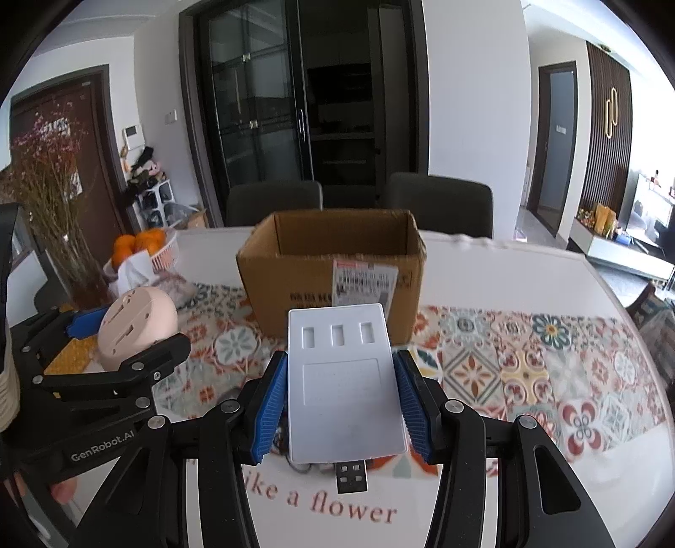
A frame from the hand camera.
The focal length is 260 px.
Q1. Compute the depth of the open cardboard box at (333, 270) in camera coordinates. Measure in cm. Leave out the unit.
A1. 30.5

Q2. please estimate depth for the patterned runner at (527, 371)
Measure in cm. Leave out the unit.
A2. 30.7

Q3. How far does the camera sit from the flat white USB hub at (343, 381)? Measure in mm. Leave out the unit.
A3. 106

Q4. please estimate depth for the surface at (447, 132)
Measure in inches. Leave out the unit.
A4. 44.0

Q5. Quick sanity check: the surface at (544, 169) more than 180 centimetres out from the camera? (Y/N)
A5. Y

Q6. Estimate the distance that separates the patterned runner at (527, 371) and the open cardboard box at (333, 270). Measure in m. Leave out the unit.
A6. 0.326

